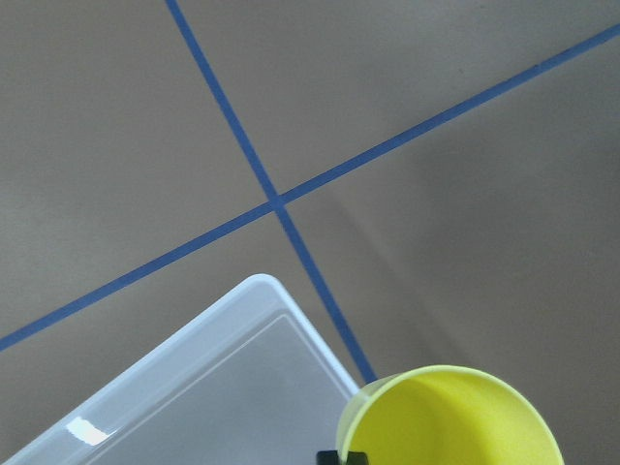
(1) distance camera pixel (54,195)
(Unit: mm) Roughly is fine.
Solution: 414mm
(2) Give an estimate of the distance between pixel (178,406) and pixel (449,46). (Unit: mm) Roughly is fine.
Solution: 392mm
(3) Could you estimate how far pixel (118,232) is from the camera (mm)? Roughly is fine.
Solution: 399mm
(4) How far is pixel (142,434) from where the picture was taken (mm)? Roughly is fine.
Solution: 354mm
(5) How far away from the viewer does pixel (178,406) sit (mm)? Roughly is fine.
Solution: 356mm
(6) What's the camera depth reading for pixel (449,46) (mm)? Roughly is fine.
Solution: 415mm
